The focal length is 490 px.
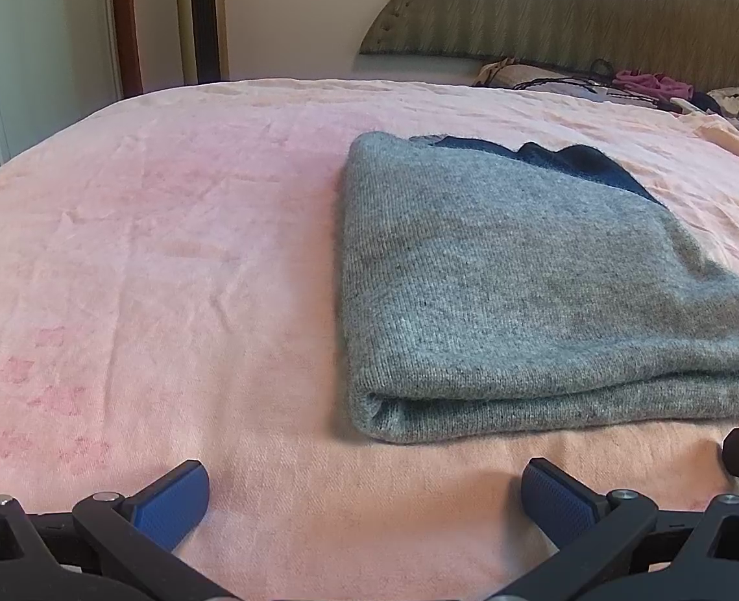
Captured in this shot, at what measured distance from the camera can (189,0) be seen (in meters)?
1.149

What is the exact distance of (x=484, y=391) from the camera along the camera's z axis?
0.531 ft

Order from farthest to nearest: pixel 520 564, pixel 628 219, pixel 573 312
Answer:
pixel 628 219
pixel 573 312
pixel 520 564

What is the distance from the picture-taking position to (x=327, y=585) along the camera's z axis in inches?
4.88

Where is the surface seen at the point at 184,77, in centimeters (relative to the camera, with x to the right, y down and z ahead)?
(-57.3, -71.7, 133.7)

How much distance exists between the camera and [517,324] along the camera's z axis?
0.193m

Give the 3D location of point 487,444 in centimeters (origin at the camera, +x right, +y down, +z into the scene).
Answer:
(4.3, 5.1, 16.6)

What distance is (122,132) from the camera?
545mm

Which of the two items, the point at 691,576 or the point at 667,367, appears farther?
the point at 667,367

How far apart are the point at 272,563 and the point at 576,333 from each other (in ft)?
0.493

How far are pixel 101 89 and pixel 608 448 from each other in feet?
4.768

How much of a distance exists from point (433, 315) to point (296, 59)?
4.740 feet

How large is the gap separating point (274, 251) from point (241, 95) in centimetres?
50.2

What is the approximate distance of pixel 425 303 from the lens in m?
0.190

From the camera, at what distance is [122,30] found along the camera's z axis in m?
1.213

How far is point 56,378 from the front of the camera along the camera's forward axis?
0.646 ft

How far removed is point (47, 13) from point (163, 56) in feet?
1.807

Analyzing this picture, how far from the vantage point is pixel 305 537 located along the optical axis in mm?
137

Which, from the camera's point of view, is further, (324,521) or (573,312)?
(573,312)

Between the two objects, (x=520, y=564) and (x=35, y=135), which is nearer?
(x=520, y=564)

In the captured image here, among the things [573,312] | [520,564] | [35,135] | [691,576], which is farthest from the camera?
[35,135]

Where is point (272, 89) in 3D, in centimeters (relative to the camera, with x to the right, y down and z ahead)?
(-14.8, -33.3, 69.6)

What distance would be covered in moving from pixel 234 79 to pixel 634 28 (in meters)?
1.359
